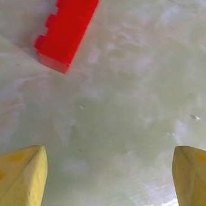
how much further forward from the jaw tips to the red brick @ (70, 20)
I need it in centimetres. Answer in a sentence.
Depth-wise, along the approach, the red brick @ (70, 20) lies in front of the fingers by 7.9 cm.
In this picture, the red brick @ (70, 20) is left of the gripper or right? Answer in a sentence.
Aligning the TCP with the red brick @ (70, 20) requires a shift to the left.
